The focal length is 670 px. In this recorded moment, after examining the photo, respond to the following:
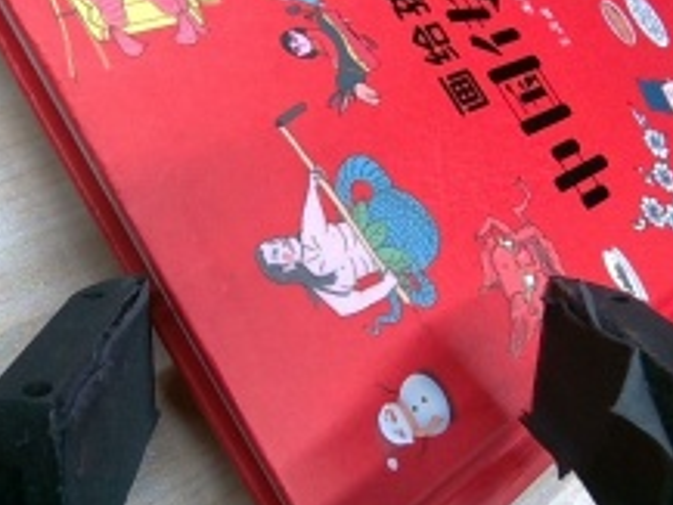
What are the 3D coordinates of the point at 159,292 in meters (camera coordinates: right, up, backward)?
(-0.023, -0.005, -0.087)

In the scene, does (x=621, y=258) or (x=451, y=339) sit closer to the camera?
(x=451, y=339)

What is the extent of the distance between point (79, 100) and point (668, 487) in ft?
0.273

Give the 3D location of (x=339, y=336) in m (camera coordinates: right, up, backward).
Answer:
(0.000, -0.012, -0.092)

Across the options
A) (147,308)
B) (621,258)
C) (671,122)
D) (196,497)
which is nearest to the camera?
(147,308)

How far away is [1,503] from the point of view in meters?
0.061

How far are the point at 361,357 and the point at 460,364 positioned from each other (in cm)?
1.7

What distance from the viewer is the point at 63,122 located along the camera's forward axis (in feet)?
0.309

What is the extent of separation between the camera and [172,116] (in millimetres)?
93

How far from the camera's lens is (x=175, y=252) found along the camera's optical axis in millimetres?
86

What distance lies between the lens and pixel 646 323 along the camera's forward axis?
0.083m

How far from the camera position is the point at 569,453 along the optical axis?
0.291ft

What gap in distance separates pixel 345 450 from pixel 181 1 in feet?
0.229

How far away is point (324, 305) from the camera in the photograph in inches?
3.66

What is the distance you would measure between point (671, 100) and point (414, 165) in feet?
0.316

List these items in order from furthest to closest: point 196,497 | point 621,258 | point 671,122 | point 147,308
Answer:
1. point 671,122
2. point 621,258
3. point 196,497
4. point 147,308

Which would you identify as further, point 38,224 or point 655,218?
point 655,218

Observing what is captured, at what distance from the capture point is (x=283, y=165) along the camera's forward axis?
0.099m

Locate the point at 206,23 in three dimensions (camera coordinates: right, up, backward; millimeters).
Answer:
(-20, 35, -102)

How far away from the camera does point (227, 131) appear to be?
0.317 ft

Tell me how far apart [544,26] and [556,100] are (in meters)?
0.022

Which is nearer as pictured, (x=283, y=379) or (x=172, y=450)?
(x=283, y=379)
